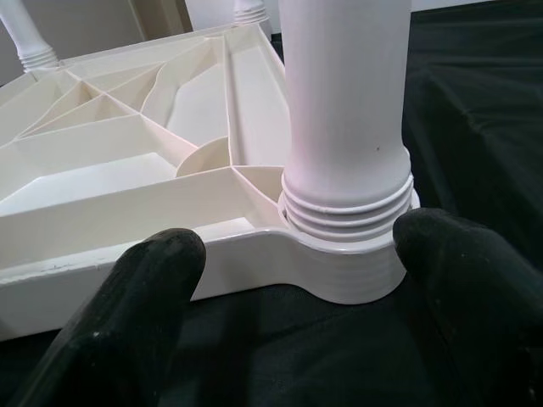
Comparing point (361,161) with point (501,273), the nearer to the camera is point (501,273).
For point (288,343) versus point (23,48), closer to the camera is point (288,343).
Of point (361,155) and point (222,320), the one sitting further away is point (222,320).
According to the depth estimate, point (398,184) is 10.6 cm from the camera.
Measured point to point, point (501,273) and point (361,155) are 4.8 cm apart.
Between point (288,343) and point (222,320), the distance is 2.8 cm.
